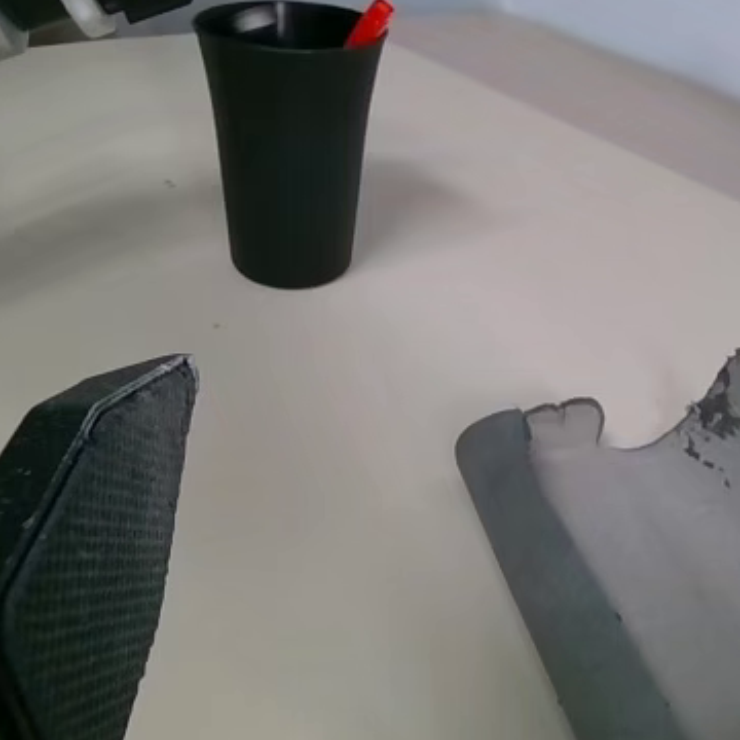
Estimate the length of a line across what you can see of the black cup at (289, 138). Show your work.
Actual size: about 12.7 cm
Edge pixels: (289, 3), (289, 288)
Size in pixels = 288 - 3 = 285 px
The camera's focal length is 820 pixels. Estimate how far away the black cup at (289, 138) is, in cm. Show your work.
Depth = focal length * actual size / size in pixels = 820 * 12.7 / 285 = 36.5 cm
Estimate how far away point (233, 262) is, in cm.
38.5
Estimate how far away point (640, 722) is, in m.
0.20
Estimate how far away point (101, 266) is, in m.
0.38
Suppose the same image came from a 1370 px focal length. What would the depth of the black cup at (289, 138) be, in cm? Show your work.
Depth = focal length * actual size / size in pixels = 1370 * 12.7 / 285 = 61.0 cm
